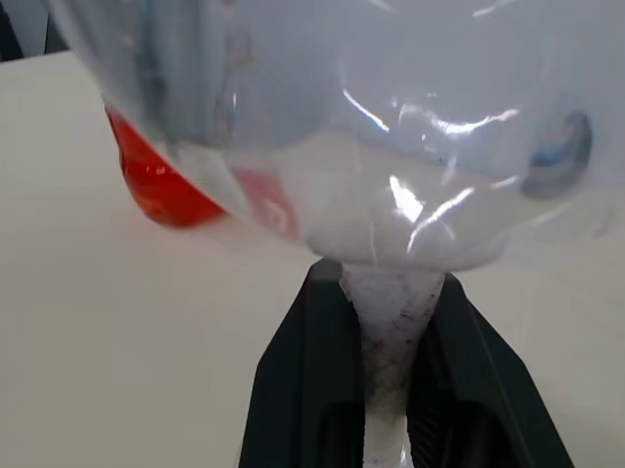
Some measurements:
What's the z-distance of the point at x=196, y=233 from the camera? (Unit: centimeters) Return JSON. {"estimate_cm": 24.6}
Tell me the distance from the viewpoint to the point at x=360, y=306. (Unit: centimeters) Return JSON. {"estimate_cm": 7.0}
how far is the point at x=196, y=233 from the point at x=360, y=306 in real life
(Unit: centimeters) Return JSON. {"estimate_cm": 19.0}
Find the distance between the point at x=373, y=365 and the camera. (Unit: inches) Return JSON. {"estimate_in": 2.8}
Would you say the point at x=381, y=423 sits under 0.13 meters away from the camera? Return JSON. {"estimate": true}
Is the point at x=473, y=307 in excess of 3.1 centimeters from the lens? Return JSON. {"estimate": true}
